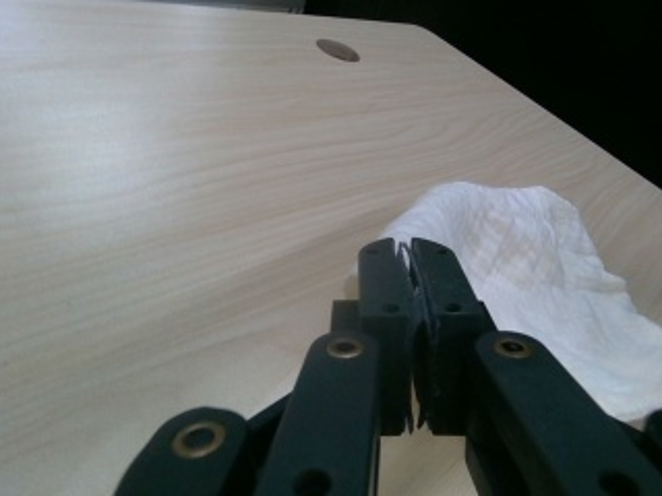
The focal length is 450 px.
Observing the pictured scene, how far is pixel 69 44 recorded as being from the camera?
1.054ft

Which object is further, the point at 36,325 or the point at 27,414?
the point at 36,325

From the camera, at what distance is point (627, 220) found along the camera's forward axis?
41.1 cm

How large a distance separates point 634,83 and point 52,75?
100.4cm

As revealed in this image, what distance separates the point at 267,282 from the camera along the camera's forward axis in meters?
0.224

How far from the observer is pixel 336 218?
276 millimetres

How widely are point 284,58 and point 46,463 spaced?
36.8 centimetres

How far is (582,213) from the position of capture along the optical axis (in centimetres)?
38.9

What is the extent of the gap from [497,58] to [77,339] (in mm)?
1214

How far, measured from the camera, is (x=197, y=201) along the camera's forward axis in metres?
0.249

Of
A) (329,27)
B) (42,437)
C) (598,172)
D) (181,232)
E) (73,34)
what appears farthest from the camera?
(329,27)

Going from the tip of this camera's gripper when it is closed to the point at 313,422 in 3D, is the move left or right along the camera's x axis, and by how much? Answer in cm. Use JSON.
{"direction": "left", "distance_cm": 1.9}

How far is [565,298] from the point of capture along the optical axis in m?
0.234

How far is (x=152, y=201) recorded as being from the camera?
23.9 centimetres

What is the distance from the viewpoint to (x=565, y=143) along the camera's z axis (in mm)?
503

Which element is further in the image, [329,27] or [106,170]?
[329,27]

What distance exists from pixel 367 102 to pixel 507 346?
36.9 centimetres

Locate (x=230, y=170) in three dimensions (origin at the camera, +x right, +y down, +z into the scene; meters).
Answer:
(-0.060, -0.047, 0.277)

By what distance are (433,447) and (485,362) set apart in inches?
5.55

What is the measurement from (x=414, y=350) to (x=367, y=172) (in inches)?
9.88

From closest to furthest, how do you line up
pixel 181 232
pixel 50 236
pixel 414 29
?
pixel 50 236 < pixel 181 232 < pixel 414 29

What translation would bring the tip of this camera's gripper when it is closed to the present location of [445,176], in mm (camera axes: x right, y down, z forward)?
(76, -65, 244)

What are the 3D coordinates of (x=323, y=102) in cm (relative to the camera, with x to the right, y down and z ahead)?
(-0.6, -12.4, 38.2)

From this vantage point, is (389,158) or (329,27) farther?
(329,27)

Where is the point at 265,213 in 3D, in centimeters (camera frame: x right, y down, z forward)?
(-3.7, -1.9, 25.9)

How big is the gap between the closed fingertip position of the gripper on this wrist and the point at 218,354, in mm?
106

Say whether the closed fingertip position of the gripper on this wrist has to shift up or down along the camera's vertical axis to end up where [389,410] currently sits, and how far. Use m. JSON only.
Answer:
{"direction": "down", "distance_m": 0.021}
